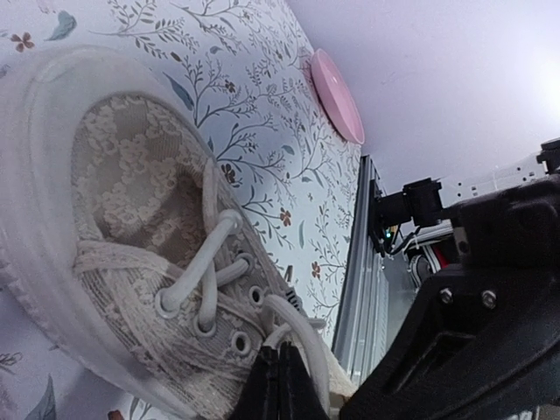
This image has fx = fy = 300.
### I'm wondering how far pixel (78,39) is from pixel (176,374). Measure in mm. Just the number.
163

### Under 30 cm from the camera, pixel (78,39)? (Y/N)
Y

